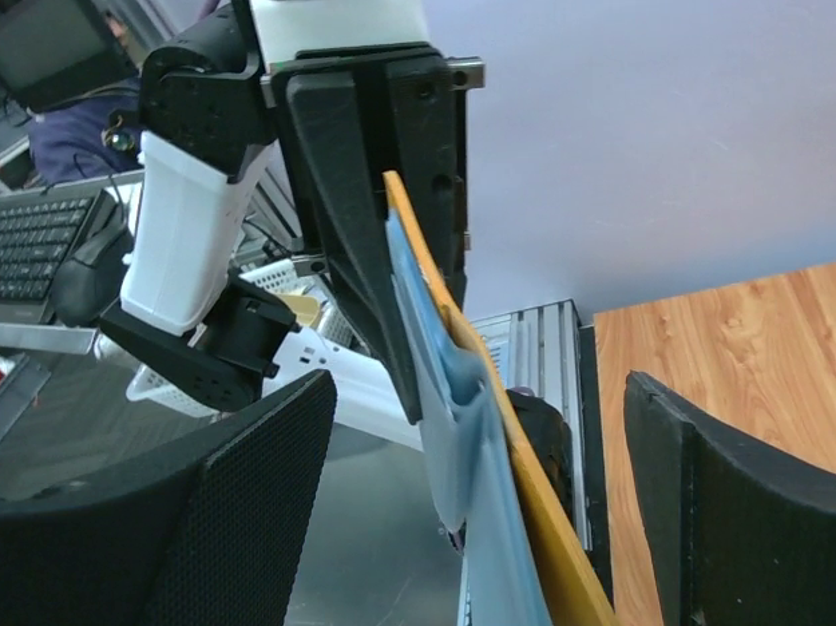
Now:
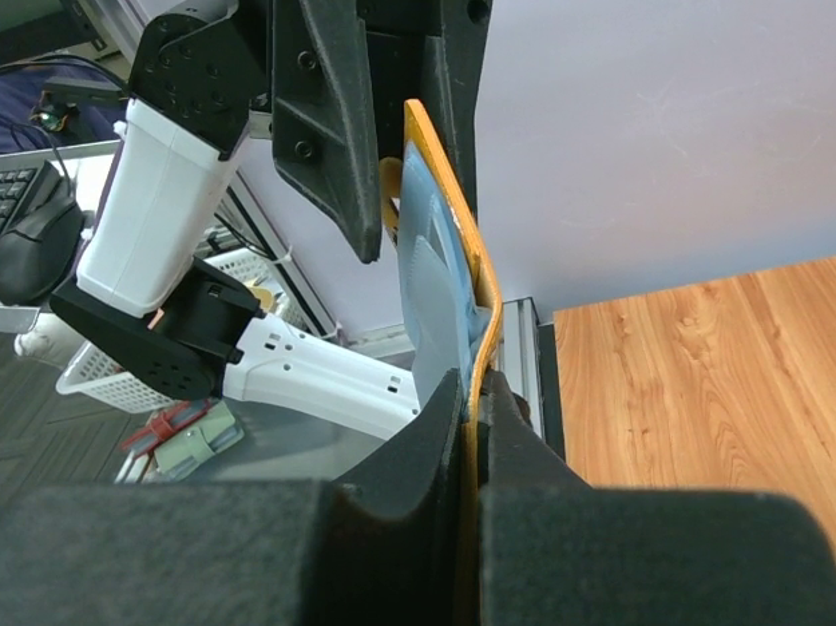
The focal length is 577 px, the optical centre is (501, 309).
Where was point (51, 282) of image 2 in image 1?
[105, 304]
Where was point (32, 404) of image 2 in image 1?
[117, 403]
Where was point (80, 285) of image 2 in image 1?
[125, 308]
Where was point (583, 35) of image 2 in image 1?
[613, 33]
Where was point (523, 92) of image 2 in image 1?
[553, 95]
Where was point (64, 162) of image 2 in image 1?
[119, 188]
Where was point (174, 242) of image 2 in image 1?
[202, 264]
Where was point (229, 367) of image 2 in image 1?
[266, 381]
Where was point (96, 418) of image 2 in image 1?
[171, 417]
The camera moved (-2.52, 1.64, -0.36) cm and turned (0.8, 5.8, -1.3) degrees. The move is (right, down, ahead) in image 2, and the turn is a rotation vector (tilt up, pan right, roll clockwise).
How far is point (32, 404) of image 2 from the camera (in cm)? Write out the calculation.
Same point in image 1: (117, 403)
Lens distortion: small
With the camera's turn undone = (117, 403) rotated by (-0.8, -5.8, 1.3) degrees = (23, 409)
Disparity in x = 23 - 32 = -9 px, too small to triangulate
Depth by eye ~ 246.3 cm
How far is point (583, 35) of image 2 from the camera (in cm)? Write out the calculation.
Same point in image 1: (613, 33)
Lens distortion: small
With the camera's turn undone = (613, 33) rotated by (-0.8, -5.8, 1.3) degrees = (559, 49)
Disparity in x = 559 - 583 = -24 px
Pixels from centre = 559 - 501 = 58 px
Depth = (focal length * move right - pixels from centre * move ahead) / disparity = (577 * (-2.52) - 58 * (-0.36)) / (-24) = (-1454.04 - (-20.88)) / (-24) = -1433.16 / (-24) = 59.7 cm
